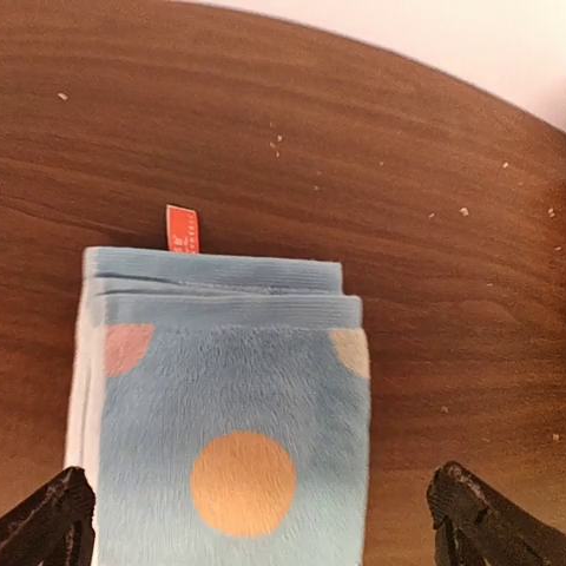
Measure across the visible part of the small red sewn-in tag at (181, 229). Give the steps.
Physical size ≈ 1.6 cm
Opposite edges: (166, 229), (197, 229)
Apparent size = 197 - 166 = 31 px
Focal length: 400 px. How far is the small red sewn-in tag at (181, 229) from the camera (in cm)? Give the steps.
Distance from the camera = focal length · physical size / apparent size = 400 · 1.6 / 31 = 20.6 cm
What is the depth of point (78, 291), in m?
0.180
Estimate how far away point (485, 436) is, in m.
0.196
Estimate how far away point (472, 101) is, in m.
0.302
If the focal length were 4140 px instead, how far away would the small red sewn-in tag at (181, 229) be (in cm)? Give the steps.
Distance from the camera = focal length · physical size / apparent size = 4140 · 1.6 / 31 = 213.7 cm
